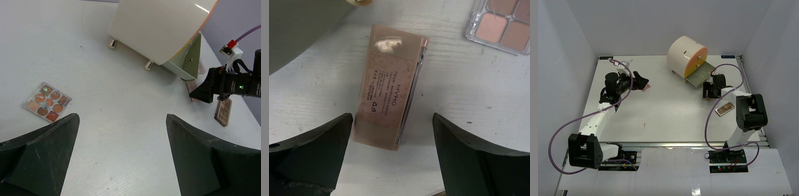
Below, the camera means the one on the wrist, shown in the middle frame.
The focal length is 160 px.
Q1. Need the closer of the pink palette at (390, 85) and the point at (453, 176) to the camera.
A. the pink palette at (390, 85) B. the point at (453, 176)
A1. B. the point at (453, 176)

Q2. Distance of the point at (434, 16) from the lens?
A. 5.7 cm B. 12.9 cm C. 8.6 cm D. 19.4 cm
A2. B. 12.9 cm

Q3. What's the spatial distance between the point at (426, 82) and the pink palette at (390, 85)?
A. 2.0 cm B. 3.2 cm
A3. B. 3.2 cm

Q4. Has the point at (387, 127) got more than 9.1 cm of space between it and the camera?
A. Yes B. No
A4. A. Yes

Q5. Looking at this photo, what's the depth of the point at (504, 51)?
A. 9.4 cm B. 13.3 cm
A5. B. 13.3 cm

